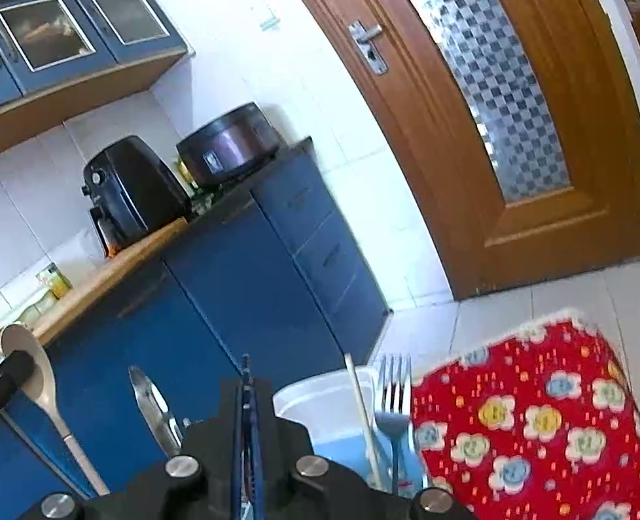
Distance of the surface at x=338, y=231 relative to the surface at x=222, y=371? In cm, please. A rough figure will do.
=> 74
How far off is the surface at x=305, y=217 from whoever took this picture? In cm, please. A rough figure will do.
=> 131
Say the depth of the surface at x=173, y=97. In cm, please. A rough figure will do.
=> 150
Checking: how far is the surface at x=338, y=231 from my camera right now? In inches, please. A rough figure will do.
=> 58
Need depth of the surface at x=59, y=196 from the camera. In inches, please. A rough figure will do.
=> 44
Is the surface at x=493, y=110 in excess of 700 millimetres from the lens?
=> Yes.
